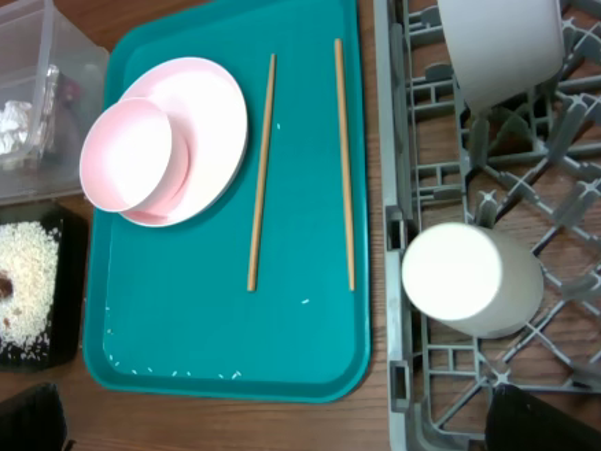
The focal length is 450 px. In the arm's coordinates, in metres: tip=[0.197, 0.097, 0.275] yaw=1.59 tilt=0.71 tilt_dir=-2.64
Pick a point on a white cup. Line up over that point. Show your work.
White cup: pixel (471, 272)
Where the gripper would land: (391, 359)
Error right in the image ≈ 0.047 m
Error up in the image ≈ 0.049 m
Image right, in the arm's axes = (cos(yaw), sin(yaw)) = (cos(1.59), sin(1.59)) = (-0.019, 1.000)
Image up, in the arm's axes = (-sin(yaw), cos(yaw)) = (-1.000, -0.019)
Move = error right × image right + error up × image up = 0.047 × (-0.019, 1.000) + 0.049 × (-1.000, -0.019) = (-0.050, 0.046) m
New position = tip + move = (0.197, 0.097) + (-0.050, 0.046) = (0.147, 0.143) m
Length of the move = √((-0.050)² + 0.046²) = 0.068 m
Lined up before moving (within 0.02 m)? 0.068 ≥ 0.02, so no
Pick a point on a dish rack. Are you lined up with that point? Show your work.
Dish rack: pixel (576, 170)
Where the gripper would land: (391, 359)
Error right in the image ≈ 0.126 m
Error up in the image ≈ 0.130 m
Image right, in the arm's axes = (cos(yaw), sin(yaw)) = (cos(1.59), sin(1.59)) = (-0.019, 1.000)
Image up, in the arm's axes = (-sin(yaw), cos(yaw)) = (-1.000, -0.019)
Move = error right × image right + error up × image up = 0.126 × (-0.019, 1.000) + 0.130 × (-1.000, -0.019) = (-0.132, 0.124) m
New position = tip + move = (0.197, 0.097) + (-0.132, 0.124) = (0.065, 0.221) m
Length of the move = √((-0.132)² + 0.124²) = 0.181 m
Lined up (within 0.02 m)? 0.181 ≥ 0.02, so no
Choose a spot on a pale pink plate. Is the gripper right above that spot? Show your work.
Pale pink plate: pixel (187, 84)
Where the gripper would land: (391, 359)
Error right in the image ≈ -0.214 m
Error up in the image ≈ 0.275 m
Image right, in the arm's axes = (cos(yaw), sin(yaw)) = (cos(1.59), sin(1.59)) = (-0.019, 1.000)
Image up, in the arm's axes = (-sin(yaw), cos(yaw)) = (-1.000, -0.019)
Move = error right × image right + error up × image up = -0.214 × (-0.019, 1.000) + 0.275 × (-1.000, -0.019) = (-0.271, -0.219) m
New position = tip + move = (0.197, 0.097) + (-0.271, -0.219) = (-0.074, -0.122) m
Length of the move = √((-0.271)² + (-0.219)²) = 0.348 m
Lined up (within 0.02 m)? 0.348 ≥ 0.02, so no
